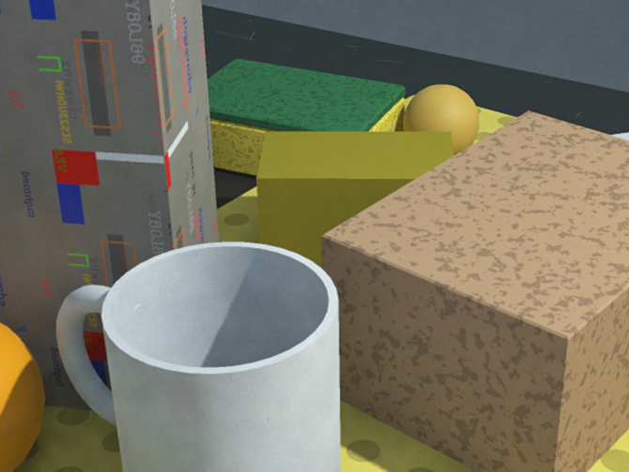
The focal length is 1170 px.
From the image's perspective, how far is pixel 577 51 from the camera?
2.733 m

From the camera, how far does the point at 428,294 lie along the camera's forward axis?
16.58 inches

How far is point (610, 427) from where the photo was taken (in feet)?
1.459

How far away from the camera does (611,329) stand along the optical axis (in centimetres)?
41.2

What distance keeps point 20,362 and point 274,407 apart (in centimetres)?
11.1

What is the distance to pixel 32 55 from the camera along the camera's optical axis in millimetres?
401

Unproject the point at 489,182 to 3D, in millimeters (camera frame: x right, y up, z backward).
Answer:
(72, 22, -481)

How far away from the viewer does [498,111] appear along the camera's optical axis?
2.382ft

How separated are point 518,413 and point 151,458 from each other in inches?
5.13

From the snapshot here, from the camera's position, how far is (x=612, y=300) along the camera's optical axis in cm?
40.5

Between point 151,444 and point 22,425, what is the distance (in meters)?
0.067

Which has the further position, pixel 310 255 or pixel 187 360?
pixel 310 255

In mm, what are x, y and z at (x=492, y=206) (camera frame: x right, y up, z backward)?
(70, 12, -463)

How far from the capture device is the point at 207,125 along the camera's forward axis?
1.525 ft

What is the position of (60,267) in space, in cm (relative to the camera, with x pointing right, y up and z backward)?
(-9.7, -1.2, -44.4)

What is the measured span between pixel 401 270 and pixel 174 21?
12.1 centimetres

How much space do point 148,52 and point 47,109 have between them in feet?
0.150

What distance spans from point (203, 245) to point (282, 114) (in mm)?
230

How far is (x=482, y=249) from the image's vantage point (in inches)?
17.12
